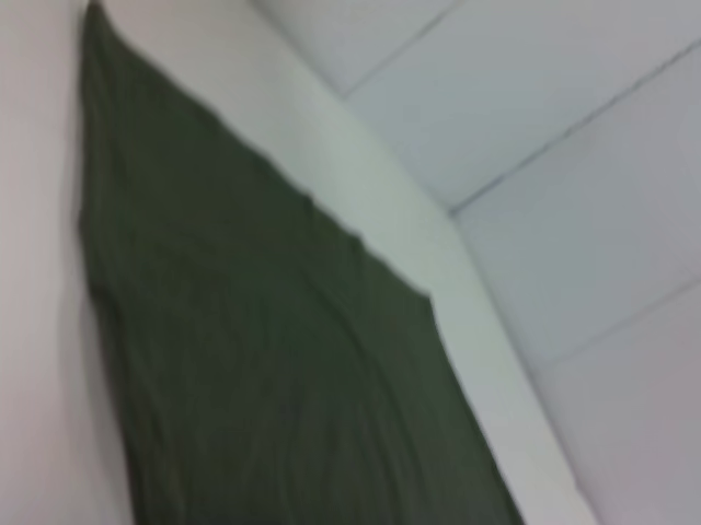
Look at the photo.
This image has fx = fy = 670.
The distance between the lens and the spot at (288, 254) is 55 cm.
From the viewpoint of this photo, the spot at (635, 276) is 107 cm away.
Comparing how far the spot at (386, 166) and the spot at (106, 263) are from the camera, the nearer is the spot at (106, 263).
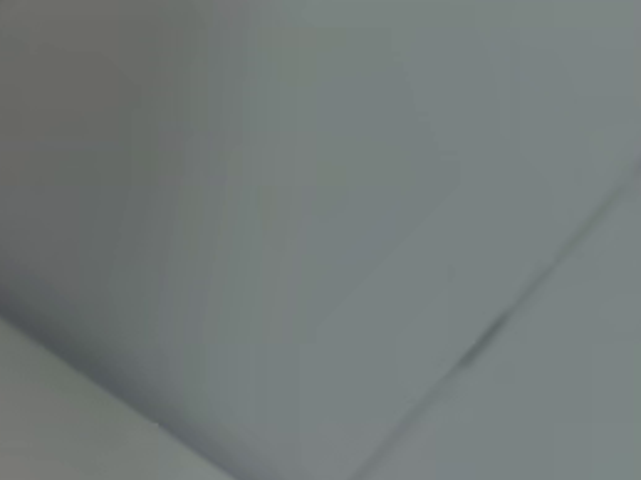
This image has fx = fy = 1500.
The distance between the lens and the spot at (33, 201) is 87 cm.
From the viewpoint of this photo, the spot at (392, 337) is 96 cm away.
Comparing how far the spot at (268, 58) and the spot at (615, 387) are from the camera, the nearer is the spot at (268, 58).
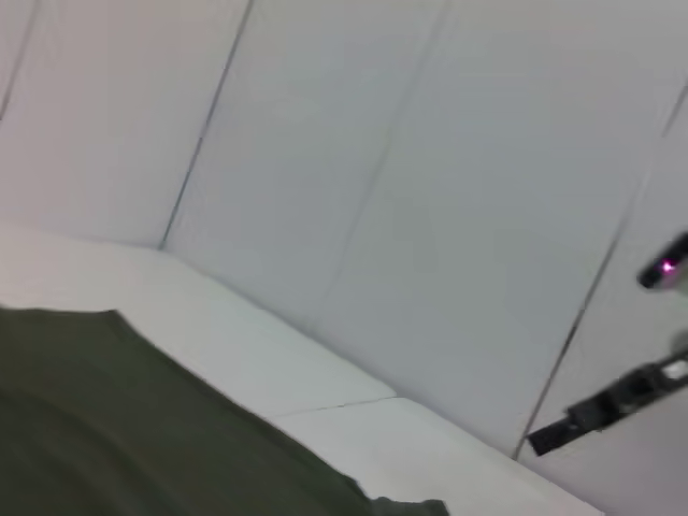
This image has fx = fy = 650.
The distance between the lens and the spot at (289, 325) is 111 cm.
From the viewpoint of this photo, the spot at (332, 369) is 97 cm away.
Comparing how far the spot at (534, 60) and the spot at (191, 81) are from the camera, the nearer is the spot at (534, 60).
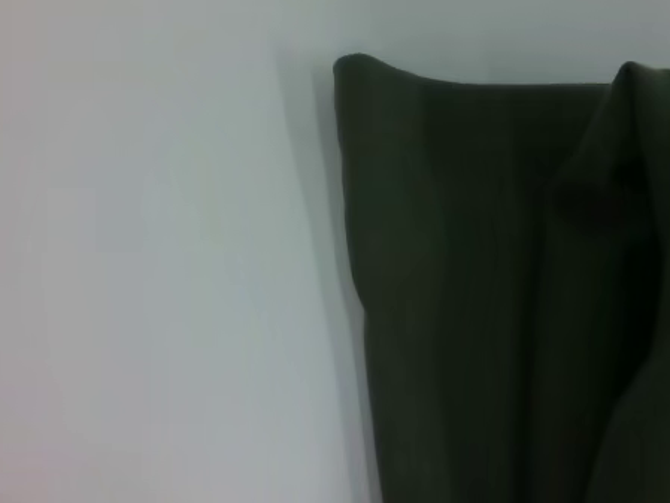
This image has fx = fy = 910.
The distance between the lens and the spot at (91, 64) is 21 cm.
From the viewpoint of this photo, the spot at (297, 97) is 23 cm away.
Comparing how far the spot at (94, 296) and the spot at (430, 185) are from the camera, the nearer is the spot at (94, 296).
